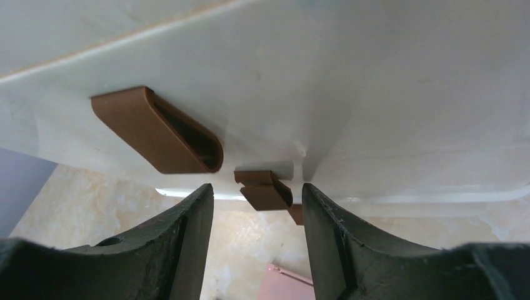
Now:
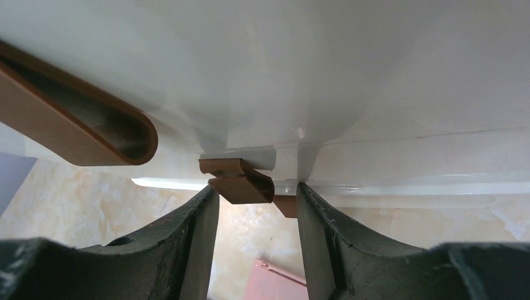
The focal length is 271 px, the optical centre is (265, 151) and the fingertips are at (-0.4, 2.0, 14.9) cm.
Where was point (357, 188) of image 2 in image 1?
[360, 198]
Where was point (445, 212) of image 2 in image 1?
[439, 219]
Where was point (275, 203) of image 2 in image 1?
[289, 211]
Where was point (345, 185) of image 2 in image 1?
[350, 196]
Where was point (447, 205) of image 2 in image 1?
[441, 212]
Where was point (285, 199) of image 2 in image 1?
[298, 207]
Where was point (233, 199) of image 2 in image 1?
[258, 205]
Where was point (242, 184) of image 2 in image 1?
[269, 192]
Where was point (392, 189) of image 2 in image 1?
[391, 198]
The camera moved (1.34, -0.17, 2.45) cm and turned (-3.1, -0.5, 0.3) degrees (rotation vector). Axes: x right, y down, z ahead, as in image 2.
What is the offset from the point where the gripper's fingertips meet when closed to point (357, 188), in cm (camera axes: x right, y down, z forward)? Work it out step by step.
Same point in image 1: (360, 198)
Lens distortion: small
Without the rotation = (360, 198) rotated by (3.1, 0.5, -0.3) degrees = (362, 183)
Disparity in x = 362 − 357 = 5 px, too small to triangulate
Estimated depth ≈ 14.0 cm
Right of the camera = (x − centre x) × depth ÷ focal length = (357 − 265) × 14.0 ÷ 271 = 4.8 cm
Down from the camera = (y − centre y) × depth ÷ focal length = (188 − 151) × 14.0 ÷ 271 = 1.9 cm
Offset = (right, down, depth) − fingertips = (4.8, 1.9, 14.0) − (-0.4, 2.0, 14.9) = (5.2, -0.1, -0.9) cm
Between the fingers? no
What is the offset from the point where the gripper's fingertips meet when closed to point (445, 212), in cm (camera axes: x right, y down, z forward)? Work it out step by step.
Same point in image 1: (439, 219)
Lens distortion: small
Without the rotation = (439, 219) rotated by (3.1, 0.5, -0.3) degrees = (441, 203)
Disparity in y = 203 − 212 = -9 px, too small to triangulate
Estimated depth ≈ 18.5 cm
Right of the camera ≈ 12.5 cm
Down from the camera ≈ 4.2 cm
Offset = (right, down, depth) − fingertips = (12.5, 4.2, 18.5) − (-0.4, 2.0, 14.9) = (12.9, 2.2, 3.6) cm
Between the fingers? no
